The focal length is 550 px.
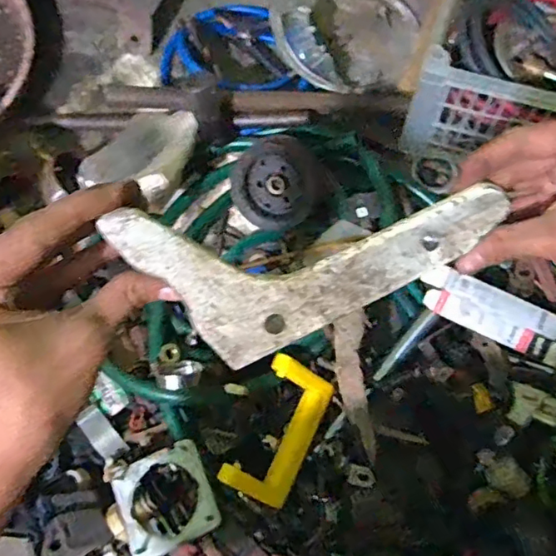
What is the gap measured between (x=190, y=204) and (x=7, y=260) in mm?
483

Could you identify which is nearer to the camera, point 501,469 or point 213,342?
point 213,342

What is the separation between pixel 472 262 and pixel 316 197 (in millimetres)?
345

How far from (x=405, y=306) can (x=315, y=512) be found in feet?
0.80

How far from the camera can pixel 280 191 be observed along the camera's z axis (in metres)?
0.65

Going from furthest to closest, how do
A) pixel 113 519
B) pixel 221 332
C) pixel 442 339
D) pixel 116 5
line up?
pixel 116 5 > pixel 442 339 > pixel 113 519 > pixel 221 332

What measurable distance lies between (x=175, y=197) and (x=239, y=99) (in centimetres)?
14.3

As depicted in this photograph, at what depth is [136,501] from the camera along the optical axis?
1.740 feet

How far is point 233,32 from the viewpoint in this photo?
735mm

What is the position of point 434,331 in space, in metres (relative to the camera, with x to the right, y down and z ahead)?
(0.170, 0.058, 0.599)

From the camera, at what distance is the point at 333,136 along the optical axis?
0.66 metres

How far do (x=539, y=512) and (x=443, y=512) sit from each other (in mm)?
87

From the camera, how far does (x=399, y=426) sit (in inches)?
22.08

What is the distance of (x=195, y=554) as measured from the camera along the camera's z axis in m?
0.52

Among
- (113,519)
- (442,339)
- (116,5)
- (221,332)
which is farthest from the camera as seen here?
(116,5)

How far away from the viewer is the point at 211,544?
1.690 ft

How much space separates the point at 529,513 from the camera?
51.9 cm

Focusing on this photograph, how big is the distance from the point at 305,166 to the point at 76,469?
409 mm

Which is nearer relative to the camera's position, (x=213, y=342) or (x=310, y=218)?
(x=213, y=342)

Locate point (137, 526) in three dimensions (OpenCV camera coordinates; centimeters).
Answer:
(-13.1, 23.3, 51.7)

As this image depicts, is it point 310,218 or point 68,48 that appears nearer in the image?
point 310,218

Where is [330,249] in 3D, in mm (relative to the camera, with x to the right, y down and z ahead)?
(59, -32, 622)

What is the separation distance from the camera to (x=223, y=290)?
0.886 ft
